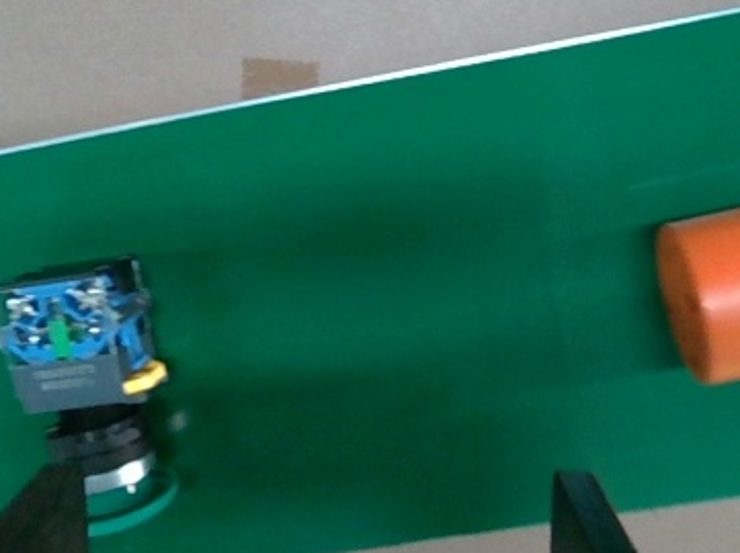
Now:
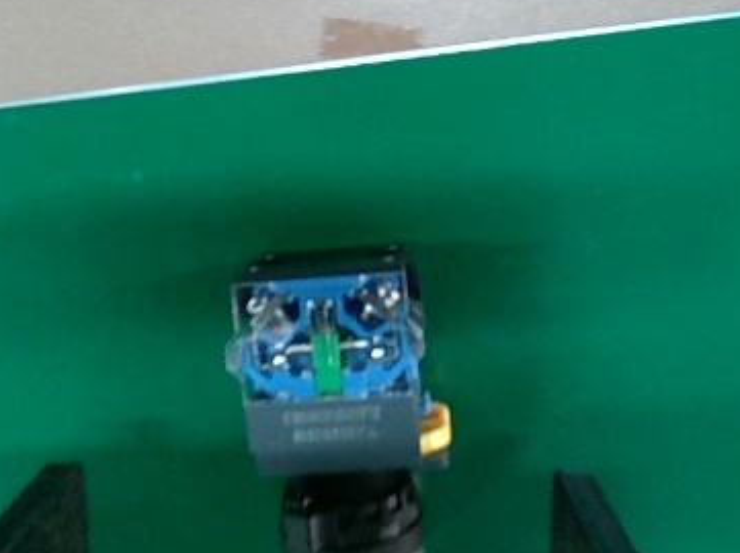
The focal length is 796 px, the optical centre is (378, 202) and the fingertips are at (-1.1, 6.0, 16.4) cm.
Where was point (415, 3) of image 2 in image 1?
[311, 43]
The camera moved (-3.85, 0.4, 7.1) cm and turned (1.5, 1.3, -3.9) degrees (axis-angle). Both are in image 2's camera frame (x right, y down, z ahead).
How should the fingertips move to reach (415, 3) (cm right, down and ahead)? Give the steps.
Match in image 1: (311, 43)
Lens distortion: small
Corrected for the turn = (311, 43) rotated by (-1.5, -1.3, 3.9) degrees = (303, 59)
Disparity in x = 303 - 415 = -112 px
Pixels from centre = 303 - 378 = -75 px
Depth = (focal length × move right - pixels from centre × move ahead) / disparity = (796 × (-3.85) - (-75) × 7.1) / (-112) = (-3064.6 - (-532.5)) / (-112) = -2532.1 / (-112) = 22.6 cm
Right of the camera = (x - centre x) × depth / focal length = (415 - 378) × 22.6 / 796 = 1.1 cm
Down from the camera = (y - centre y) × depth / focal length = (3 - 202) × 22.6 / 796 = -5.7 cm
Offset = (right, down, depth) - fingertips = (1.1, -5.7, 22.6) - (-1.1, 6.0, 16.4) = (2.2, -11.7, 6.2) cm
Is that point where the fingertips would close? no
